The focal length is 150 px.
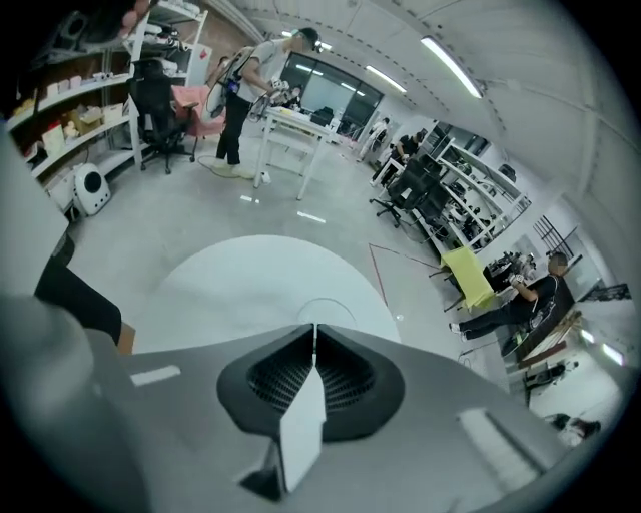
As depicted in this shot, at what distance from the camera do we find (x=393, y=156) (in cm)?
295.2

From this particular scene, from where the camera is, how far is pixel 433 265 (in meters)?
2.273

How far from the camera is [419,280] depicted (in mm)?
1806

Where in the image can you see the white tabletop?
(240, 270)

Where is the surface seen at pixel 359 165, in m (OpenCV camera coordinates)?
(1.216, -2.625, 4.095)

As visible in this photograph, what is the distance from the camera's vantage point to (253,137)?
2.676 metres

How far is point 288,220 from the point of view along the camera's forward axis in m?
1.492

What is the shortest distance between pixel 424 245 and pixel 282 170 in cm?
282.5

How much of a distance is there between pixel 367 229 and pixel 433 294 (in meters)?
1.294

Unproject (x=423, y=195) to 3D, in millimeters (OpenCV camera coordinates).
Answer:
(1632, -898, 2009)

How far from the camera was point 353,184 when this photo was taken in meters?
2.834

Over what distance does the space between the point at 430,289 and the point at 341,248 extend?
4.752ft

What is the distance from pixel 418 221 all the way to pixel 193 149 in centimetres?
452.2

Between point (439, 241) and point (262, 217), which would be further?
point (439, 241)

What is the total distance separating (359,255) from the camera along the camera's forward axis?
1.597 m

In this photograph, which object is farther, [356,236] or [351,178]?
[351,178]

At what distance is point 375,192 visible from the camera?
309.9 cm

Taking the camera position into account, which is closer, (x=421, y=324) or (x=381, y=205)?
(x=421, y=324)
